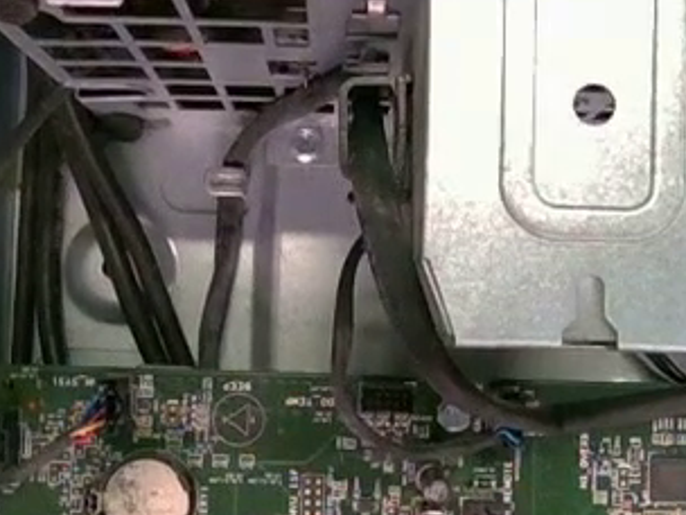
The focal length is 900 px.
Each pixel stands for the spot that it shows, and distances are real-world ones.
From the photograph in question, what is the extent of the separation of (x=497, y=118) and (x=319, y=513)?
113 mm

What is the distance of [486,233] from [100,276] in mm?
125

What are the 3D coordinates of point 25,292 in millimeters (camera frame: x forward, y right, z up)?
(223, -80, -9)

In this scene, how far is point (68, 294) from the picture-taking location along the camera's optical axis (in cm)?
22.5

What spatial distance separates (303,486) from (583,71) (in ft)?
0.390

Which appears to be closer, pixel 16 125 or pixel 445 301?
pixel 445 301

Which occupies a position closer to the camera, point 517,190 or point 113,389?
point 517,190

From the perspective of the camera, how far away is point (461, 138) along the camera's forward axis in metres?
0.130

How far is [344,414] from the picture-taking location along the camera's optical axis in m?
0.203

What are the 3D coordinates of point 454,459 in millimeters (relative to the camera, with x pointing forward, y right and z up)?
(208, 26, -47)

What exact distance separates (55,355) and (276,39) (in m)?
0.103

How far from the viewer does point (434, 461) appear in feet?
0.682

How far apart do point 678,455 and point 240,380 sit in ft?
0.341

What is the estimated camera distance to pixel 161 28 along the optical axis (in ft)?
0.520

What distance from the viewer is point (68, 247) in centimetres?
22.6

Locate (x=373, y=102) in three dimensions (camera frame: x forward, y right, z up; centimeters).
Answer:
(15.4, 0.5, 2.6)

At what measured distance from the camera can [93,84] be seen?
0.639ft

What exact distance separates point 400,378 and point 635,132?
9.5cm

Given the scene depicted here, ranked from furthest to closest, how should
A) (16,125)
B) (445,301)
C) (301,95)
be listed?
(16,125) > (301,95) > (445,301)

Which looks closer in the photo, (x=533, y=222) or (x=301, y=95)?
(x=533, y=222)

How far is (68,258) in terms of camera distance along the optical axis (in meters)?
0.225

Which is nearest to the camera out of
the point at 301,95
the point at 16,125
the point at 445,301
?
the point at 445,301

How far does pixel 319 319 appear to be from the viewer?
22.4cm
